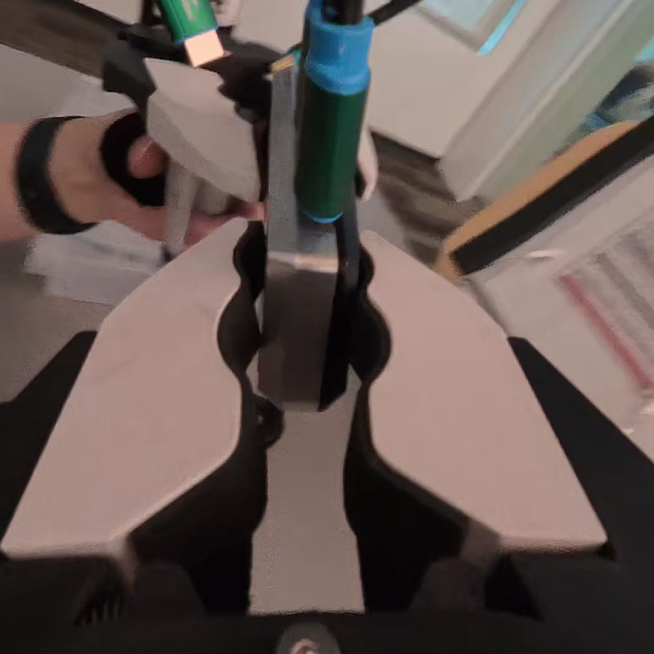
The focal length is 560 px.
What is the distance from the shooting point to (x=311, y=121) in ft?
0.287

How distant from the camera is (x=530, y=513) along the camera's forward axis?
0.229 feet

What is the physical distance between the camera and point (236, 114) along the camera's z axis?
0.163 metres

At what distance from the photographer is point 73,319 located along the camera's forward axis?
453 millimetres

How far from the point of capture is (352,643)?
5.5 cm

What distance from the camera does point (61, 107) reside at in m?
0.637

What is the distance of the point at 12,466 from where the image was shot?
2.90 inches

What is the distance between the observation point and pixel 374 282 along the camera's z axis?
10.6 cm

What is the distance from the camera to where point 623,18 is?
10.099ft
